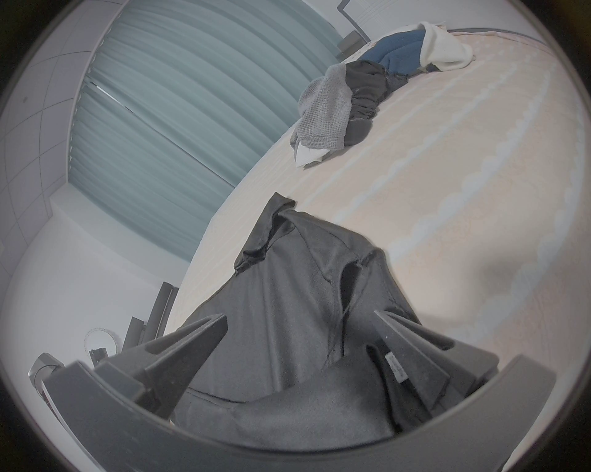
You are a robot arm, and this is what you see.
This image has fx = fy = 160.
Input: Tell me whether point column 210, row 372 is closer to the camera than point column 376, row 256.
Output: Nope
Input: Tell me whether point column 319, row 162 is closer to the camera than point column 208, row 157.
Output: Yep
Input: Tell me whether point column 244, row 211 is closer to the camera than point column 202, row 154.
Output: Yep
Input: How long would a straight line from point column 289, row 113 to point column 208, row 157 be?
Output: 88 cm
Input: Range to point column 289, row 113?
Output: 118 cm
